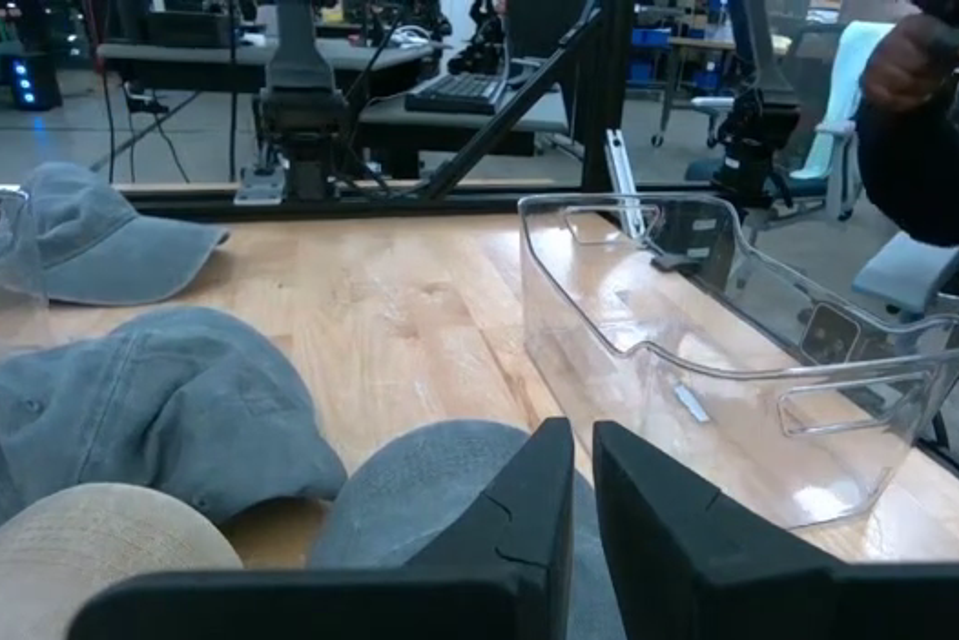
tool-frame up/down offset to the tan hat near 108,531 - Down: 8 cm.
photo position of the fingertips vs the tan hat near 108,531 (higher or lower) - Higher.
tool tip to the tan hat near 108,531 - 19 cm.
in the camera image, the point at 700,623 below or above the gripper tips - Below.
